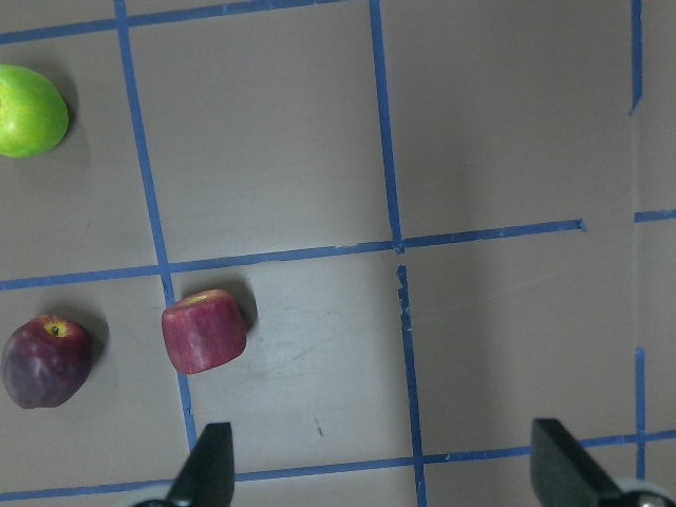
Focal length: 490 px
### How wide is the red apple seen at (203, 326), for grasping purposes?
2.8 inches.

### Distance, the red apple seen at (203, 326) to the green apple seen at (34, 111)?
9.4 inches.

